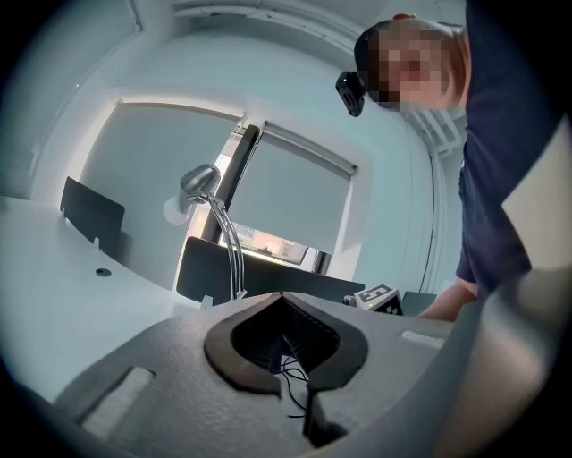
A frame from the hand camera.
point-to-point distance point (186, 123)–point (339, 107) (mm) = 990
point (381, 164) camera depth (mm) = 742
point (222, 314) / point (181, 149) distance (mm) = 921
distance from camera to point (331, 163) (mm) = 862
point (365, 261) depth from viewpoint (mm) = 673
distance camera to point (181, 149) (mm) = 604
